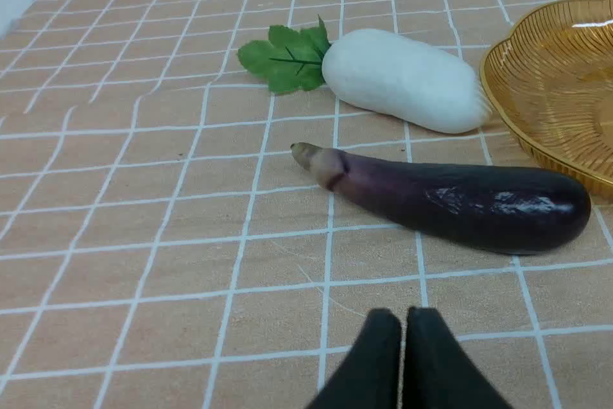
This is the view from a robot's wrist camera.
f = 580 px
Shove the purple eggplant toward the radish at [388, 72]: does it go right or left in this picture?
left

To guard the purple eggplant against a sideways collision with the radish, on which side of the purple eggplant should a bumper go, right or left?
left

